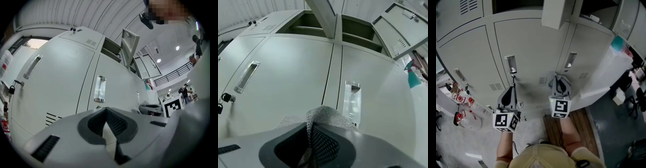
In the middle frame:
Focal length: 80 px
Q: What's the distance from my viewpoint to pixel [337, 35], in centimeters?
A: 29.7 cm from the camera.
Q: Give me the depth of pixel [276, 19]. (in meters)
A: The depth is 0.362 m.
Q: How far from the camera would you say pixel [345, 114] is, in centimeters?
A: I'd estimate 15.5 cm.
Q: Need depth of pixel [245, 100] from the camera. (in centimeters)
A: Pixel [245, 100] sits about 13.2 cm away.
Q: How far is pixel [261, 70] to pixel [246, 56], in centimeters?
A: roughly 12.1 cm
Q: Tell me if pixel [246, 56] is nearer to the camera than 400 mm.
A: Yes.
